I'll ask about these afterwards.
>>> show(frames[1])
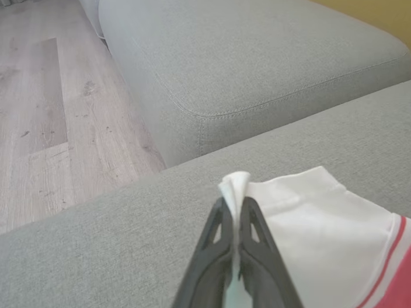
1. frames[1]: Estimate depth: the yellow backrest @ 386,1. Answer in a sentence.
The z-distance from the camera to the yellow backrest @ 386,1 is 66.5cm.
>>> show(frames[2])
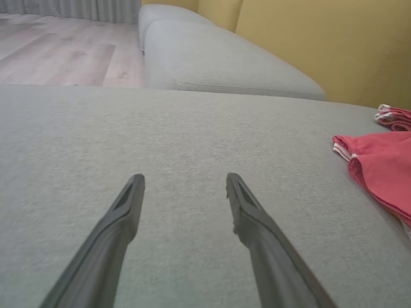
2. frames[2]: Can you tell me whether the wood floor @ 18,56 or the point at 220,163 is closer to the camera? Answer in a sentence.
Between the wood floor @ 18,56 and the point at 220,163, the one closer to the camera is the point at 220,163.
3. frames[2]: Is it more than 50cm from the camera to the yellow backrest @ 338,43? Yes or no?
yes
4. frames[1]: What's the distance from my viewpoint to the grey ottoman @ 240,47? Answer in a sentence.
The picture puts the grey ottoman @ 240,47 at a depth of 58.9cm.
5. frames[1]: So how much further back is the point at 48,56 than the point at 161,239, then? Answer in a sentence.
Behind the point at 161,239, at a greater camera distance, sits the point at 48,56, by 145.7cm.
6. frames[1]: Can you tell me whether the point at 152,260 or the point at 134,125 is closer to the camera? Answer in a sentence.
Depth-wise, of the point at 152,260 and the point at 134,125, the nearer is the point at 152,260.
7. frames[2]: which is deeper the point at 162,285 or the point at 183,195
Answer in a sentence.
Of the point at 162,285 and the point at 183,195, the one farther from the camera is the point at 183,195.
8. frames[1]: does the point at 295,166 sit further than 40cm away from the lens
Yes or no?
no
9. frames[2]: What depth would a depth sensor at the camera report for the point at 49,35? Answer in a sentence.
The estimated depth of the point at 49,35 from the camera is 191.9cm.
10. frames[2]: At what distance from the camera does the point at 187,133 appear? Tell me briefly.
The point at 187,133 appears at a camera distance of 26.5cm.
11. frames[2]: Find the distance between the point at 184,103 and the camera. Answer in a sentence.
The camera sees the point at 184,103 at a depth of 33.7cm.
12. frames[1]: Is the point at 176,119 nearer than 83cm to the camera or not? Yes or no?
yes
